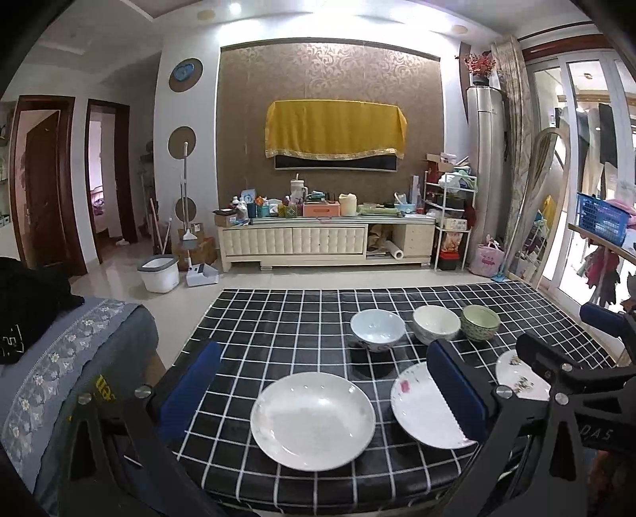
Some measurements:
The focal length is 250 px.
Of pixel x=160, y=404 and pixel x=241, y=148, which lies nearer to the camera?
Should be pixel x=160, y=404.
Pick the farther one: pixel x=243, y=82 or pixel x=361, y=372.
That's pixel x=243, y=82.
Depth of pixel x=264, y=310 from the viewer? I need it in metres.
Looks like 0.63 m.
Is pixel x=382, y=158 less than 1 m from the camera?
No.
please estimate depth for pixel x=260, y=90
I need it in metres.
1.66 m or so.
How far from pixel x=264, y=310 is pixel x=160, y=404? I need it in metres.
Around 0.58 m, point to point.
